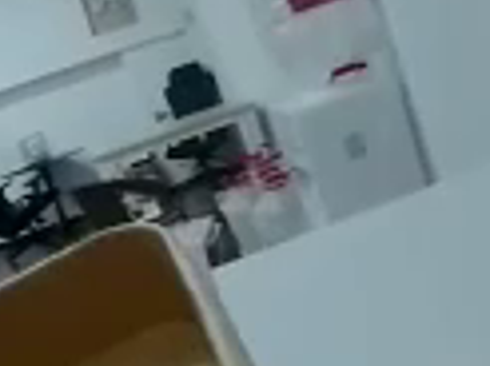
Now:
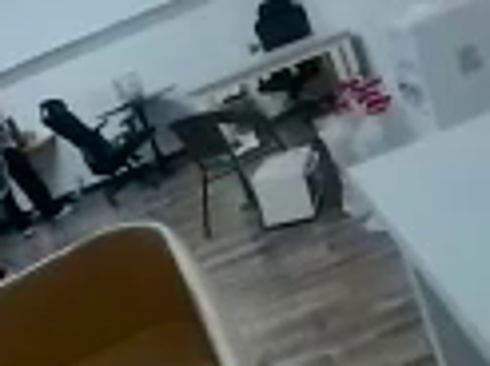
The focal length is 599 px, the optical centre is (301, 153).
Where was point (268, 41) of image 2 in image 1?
[178, 108]
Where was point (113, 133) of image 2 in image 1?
[16, 194]
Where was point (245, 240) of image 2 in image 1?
hidden
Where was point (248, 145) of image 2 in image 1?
[150, 214]
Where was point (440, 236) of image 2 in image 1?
[275, 351]
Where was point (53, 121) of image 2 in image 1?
out of view
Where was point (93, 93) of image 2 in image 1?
out of view
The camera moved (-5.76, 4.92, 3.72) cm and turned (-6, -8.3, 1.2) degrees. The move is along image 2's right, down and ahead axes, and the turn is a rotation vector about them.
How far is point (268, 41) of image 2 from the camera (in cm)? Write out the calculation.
Match in image 1: (178, 108)
Lens distortion: small
Without the rotation = (178, 108) rotated by (6, 8.3, -1.2) degrees = (264, 47)
Disparity in y = 47 - 41 = 6 px, too small to triangulate
Estimated depth ≈ 520.5 cm
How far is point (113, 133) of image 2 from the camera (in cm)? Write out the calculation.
Match in image 1: (16, 194)
Lens distortion: too large to triangulate
Estimated depth ≈ 521.1 cm
